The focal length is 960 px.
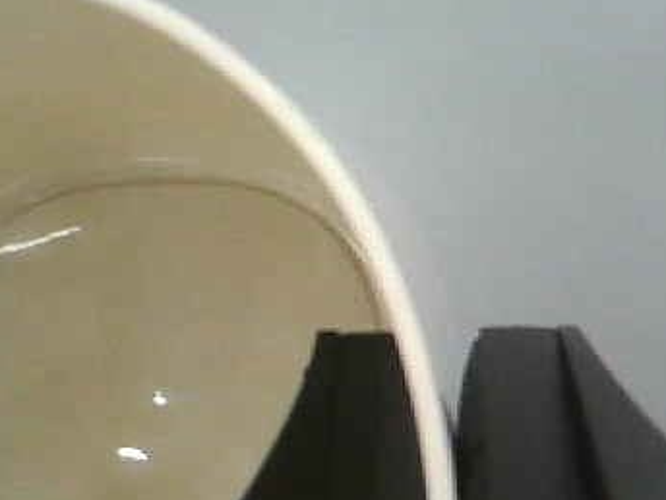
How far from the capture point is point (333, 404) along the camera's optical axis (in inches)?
4.25

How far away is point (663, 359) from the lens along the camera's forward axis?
1.204m

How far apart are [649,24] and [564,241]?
1.643ft

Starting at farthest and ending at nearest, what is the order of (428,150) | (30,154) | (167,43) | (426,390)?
(428,150), (30,154), (167,43), (426,390)

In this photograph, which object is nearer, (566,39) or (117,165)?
(117,165)

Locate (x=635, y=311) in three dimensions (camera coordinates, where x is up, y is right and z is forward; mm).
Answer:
(-82, 399, 1246)

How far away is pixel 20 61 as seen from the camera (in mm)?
171

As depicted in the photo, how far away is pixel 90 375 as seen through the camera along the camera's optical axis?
0.695 ft

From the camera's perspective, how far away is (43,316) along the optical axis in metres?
0.213

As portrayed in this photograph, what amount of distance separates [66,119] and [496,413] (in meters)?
0.112

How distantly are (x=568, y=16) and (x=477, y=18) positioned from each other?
15.8cm

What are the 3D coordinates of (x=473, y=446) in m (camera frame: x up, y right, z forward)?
(-0.021, 0.015, 0.105)

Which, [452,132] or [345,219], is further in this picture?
[452,132]

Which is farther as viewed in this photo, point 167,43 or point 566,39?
point 566,39

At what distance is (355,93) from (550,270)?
0.419 m

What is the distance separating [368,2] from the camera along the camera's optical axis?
1598 mm

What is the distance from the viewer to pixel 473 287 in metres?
1.414

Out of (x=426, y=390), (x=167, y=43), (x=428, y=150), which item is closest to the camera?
(x=426, y=390)

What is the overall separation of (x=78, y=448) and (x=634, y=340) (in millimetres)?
1118

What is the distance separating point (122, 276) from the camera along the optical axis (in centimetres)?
21.1

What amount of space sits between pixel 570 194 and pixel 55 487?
129.6 cm

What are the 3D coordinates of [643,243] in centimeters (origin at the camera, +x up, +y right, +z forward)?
(0.7, 44.1, 133.3)

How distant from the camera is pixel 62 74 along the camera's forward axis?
17.2 centimetres
